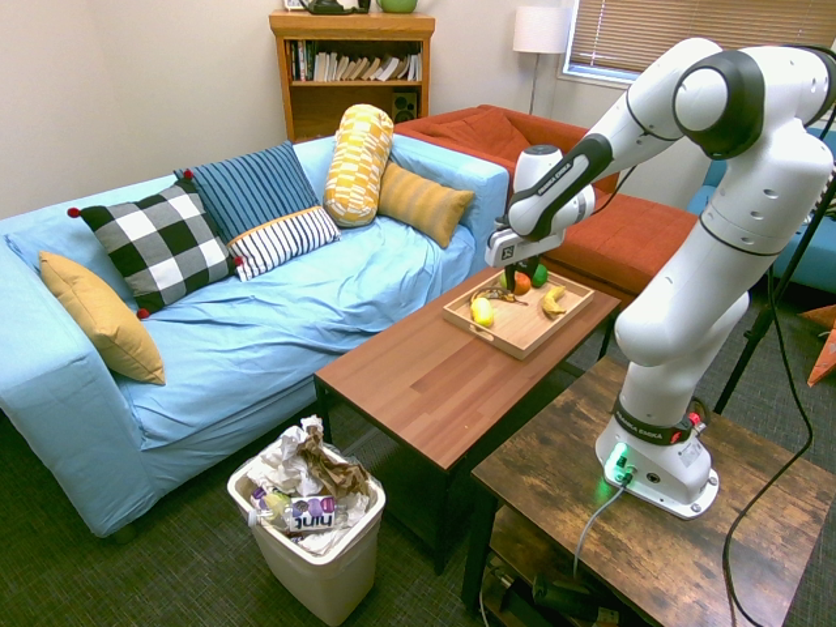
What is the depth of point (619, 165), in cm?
80.1
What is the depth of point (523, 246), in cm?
112.9
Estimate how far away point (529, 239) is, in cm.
95.5
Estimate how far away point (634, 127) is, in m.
0.760
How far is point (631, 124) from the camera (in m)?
0.761
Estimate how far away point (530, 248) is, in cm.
114.7
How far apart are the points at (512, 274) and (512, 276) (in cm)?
0.4
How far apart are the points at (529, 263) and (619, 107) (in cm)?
46.2
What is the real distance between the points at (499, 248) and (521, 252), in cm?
7.2
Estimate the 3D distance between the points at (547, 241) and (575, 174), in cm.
33.9
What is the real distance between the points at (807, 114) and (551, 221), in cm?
38.6
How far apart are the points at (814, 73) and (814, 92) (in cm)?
2.0
